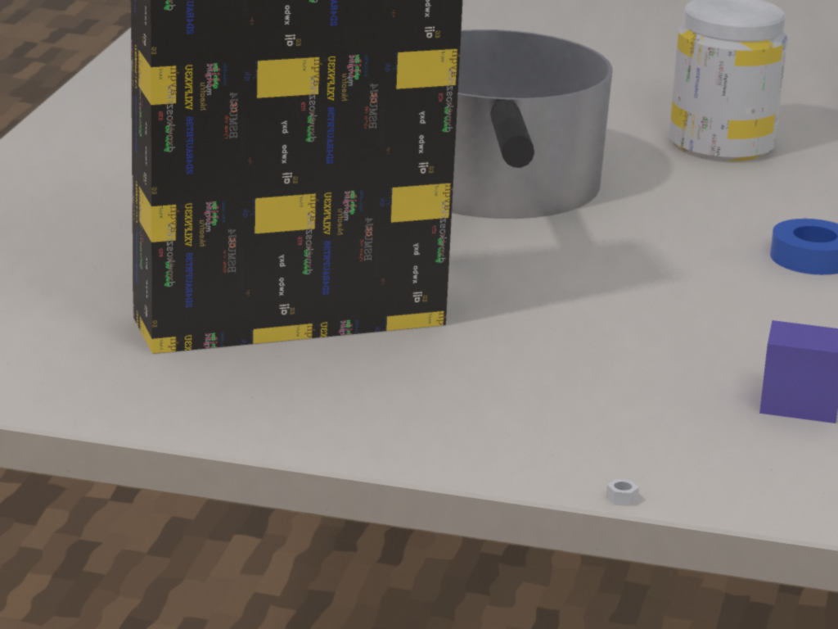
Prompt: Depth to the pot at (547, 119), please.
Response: By my estimate, the pot at (547, 119) is 1.75m from the camera.

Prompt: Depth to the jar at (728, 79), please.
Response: By my estimate, the jar at (728, 79) is 1.88m from the camera.

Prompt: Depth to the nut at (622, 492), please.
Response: By my estimate, the nut at (622, 492) is 1.37m from the camera.

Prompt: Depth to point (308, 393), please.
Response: By my estimate, point (308, 393) is 1.49m from the camera.

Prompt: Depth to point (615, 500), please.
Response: By my estimate, point (615, 500) is 1.37m from the camera.

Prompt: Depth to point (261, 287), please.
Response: By my estimate, point (261, 287) is 1.54m from the camera.

